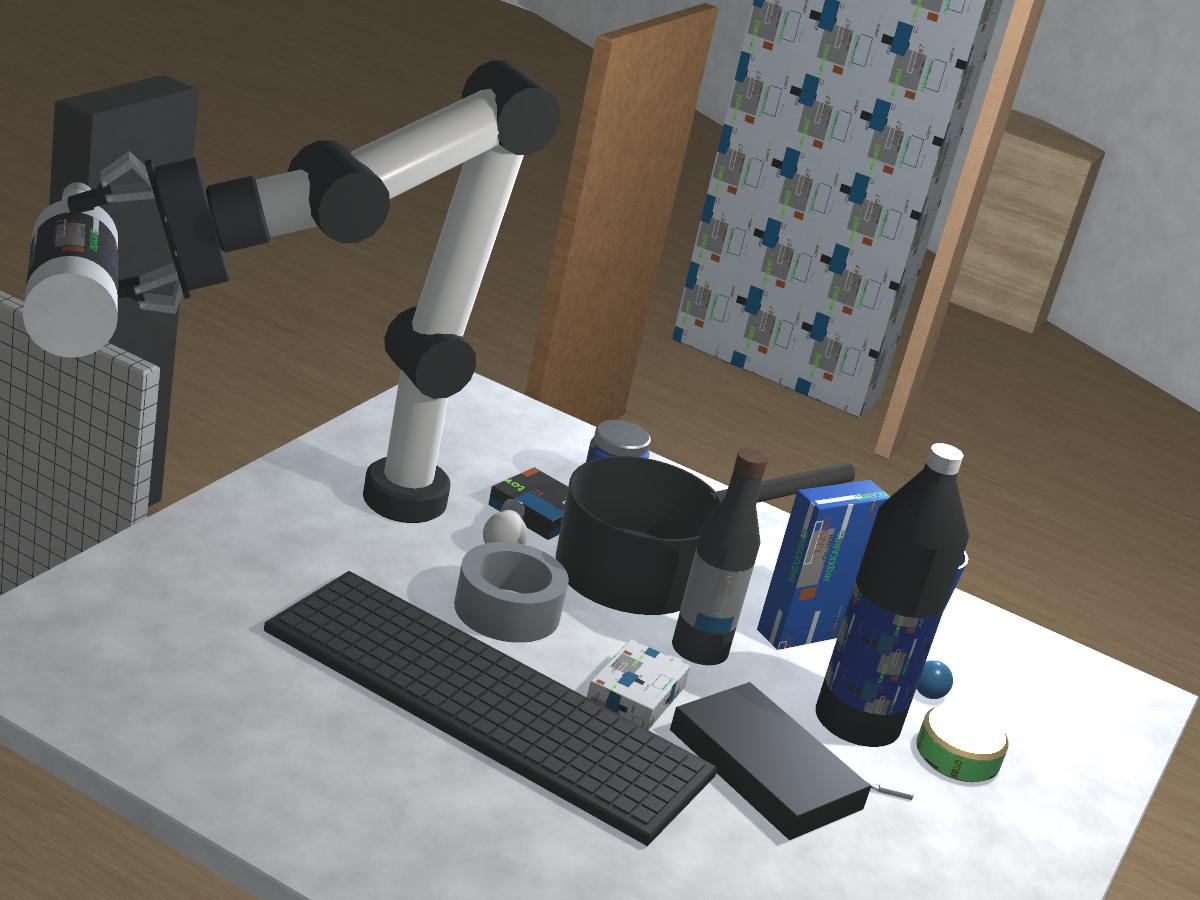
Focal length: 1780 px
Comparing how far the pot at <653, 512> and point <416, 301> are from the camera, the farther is point <416, 301>.
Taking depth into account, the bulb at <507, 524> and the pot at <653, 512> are 0.19 metres apart.
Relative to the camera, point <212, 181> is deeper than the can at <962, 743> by 3.04 metres.
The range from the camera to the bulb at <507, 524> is 1.89 metres.
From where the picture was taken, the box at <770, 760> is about 1.65 metres away.
